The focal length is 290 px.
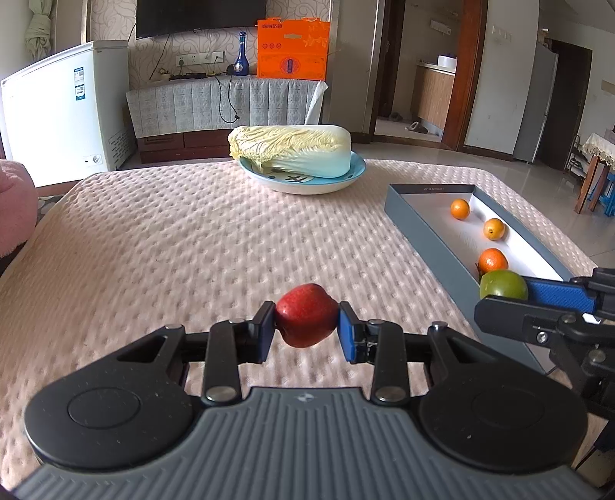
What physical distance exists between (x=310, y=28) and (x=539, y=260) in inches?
61.94

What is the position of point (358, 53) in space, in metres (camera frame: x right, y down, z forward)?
(0.381, -1.374, 1.749)

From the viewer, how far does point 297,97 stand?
1539 mm

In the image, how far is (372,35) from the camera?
1.677m

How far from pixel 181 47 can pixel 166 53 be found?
4.53 inches

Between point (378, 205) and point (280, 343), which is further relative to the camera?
point (378, 205)

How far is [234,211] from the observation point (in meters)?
0.367

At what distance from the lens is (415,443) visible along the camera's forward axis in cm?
4.3

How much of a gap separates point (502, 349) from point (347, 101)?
2.127m

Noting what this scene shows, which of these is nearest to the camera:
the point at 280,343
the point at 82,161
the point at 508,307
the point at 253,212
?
the point at 508,307

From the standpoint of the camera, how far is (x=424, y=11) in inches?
95.25

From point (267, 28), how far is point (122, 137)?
112.5cm

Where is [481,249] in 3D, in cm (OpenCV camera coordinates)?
(23.1, 1.1, 33.0)

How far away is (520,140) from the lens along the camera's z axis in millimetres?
2434

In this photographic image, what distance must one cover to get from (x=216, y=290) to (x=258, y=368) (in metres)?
0.090

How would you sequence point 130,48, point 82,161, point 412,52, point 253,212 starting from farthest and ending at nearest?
point 412,52 → point 130,48 → point 82,161 → point 253,212

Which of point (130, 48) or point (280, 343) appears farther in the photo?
point (130, 48)

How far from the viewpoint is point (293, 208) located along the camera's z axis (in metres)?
0.383

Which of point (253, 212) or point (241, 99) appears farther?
point (241, 99)

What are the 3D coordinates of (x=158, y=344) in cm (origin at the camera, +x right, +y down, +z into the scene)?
(-5.1, 3.6, 8.5)

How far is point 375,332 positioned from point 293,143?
1.167 ft

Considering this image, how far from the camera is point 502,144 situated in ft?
7.939

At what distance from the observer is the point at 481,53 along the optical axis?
1.785 meters
